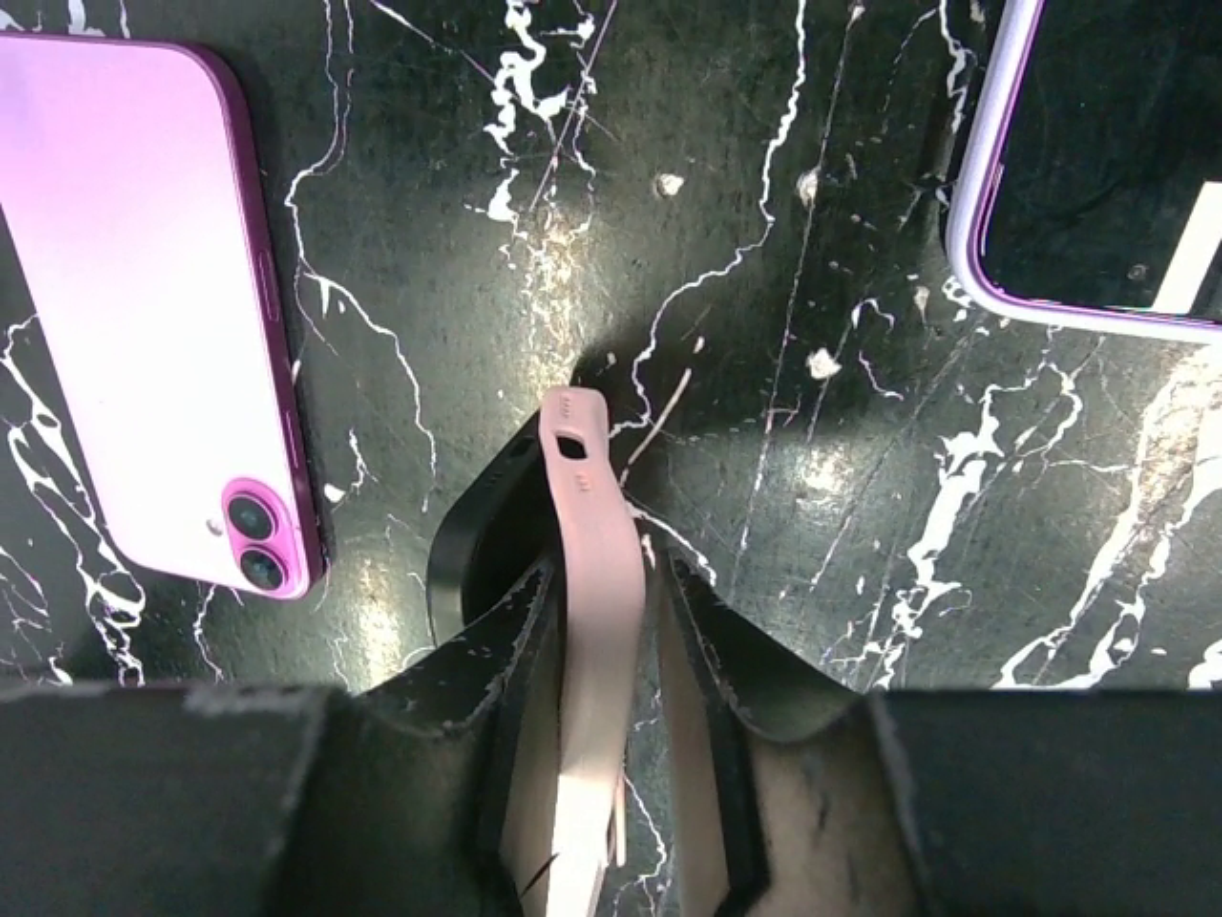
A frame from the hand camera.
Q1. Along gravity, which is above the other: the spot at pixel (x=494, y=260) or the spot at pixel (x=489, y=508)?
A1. the spot at pixel (x=489, y=508)

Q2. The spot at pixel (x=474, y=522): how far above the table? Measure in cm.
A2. 6.4 centimetres

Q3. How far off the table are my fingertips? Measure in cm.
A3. 3.7 centimetres

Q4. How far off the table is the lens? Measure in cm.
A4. 15.6 centimetres

